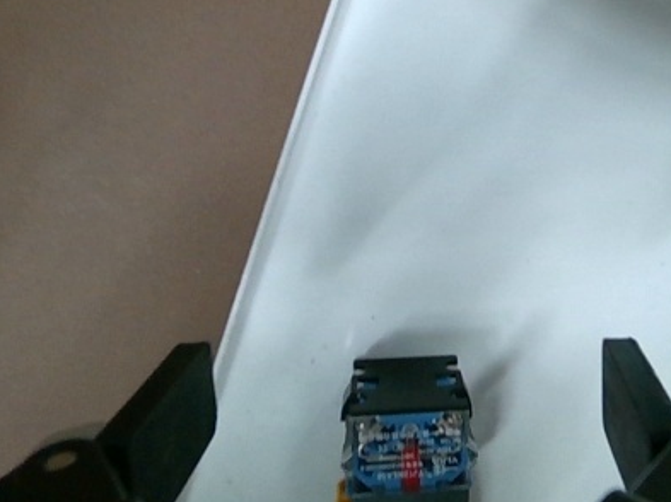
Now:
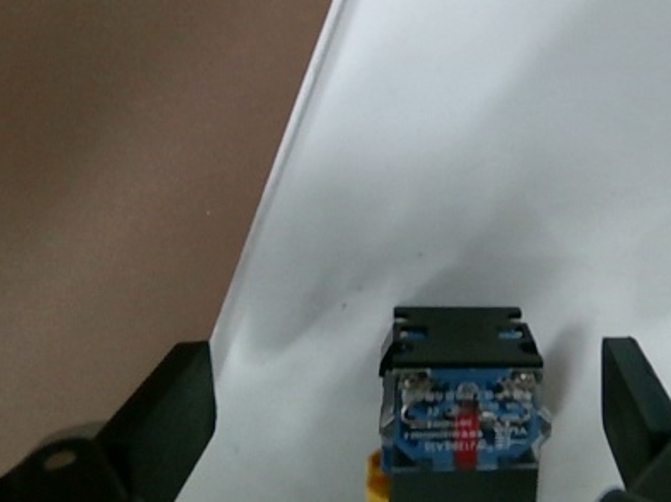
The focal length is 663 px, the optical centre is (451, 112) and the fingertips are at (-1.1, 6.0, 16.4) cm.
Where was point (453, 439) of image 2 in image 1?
[400, 469]
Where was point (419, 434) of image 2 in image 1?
[372, 466]
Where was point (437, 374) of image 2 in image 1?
[385, 419]
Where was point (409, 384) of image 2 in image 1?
[364, 427]
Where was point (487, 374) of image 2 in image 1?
[424, 417]
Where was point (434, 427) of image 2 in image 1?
[384, 460]
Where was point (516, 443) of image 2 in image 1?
[450, 469]
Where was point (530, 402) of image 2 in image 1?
[459, 437]
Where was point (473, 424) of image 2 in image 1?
[415, 456]
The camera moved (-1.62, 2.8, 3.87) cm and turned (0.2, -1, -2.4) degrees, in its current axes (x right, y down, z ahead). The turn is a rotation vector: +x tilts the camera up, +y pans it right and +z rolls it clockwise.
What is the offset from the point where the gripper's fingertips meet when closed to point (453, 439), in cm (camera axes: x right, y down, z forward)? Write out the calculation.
Same point in image 1: (400, 469)
Lens distortion: small
Corrected for the turn = (400, 469) rotated by (-0.2, 1, 2.4) degrees = (397, 469)
Shift in x = 397 - 453 = -56 px
Pixels from centre = 397 - 451 = -54 px
Depth = (focal length * move right - pixels from centre * move ahead) / shift = (663 * (-1.62) - (-54) * 3.87) / (-56) = (-1074.06 - (-208.98)) / (-56) = -865.08 / (-56) = 15.4 cm
Right of the camera = (x - centre x) * depth / focal length = (453 - 451) * 15.4 / 663 = 0.0 cm
Down from the camera = (y - centre y) * depth / focal length = (439 - 112) * 15.4 / 663 = 7.6 cm
Offset = (right, down, depth) - fingertips = (0.0, 7.6, 15.4) - (-1.1, 6.0, 16.4) = (1.1, 1.6, -1.0) cm
If I closed now, would that point be between the fingertips? maybe
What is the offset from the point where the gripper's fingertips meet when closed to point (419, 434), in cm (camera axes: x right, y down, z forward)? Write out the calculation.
Same point in image 1: (372, 466)
Lens distortion: small
Corrected for the turn = (372, 466) rotated by (-0.2, 1, 2.4) degrees = (369, 465)
Shift in x = 369 - 419 = -50 px
Pixels from centre = 369 - 451 = -82 px
Depth = (focal length * move right - pixels from centre * move ahead) / shift = (663 * (-1.62) - (-82) * 3.87) / (-50) = (-1074.06 - (-317.34)) / (-50) = -756.72 / (-50) = 15.1 cm
Right of the camera = (x - centre x) * depth / focal length = (419 - 451) * 15.1 / 663 = -0.7 cm
Down from the camera = (y - centre y) * depth / focal length = (434 - 112) * 15.1 / 663 = 7.3 cm
Offset = (right, down, depth) - fingertips = (-0.7, 7.3, 15.1) - (-1.1, 6.0, 16.4) = (0.4, 1.3, -1.3) cm
If I closed now, would that point be between the fingertips? maybe
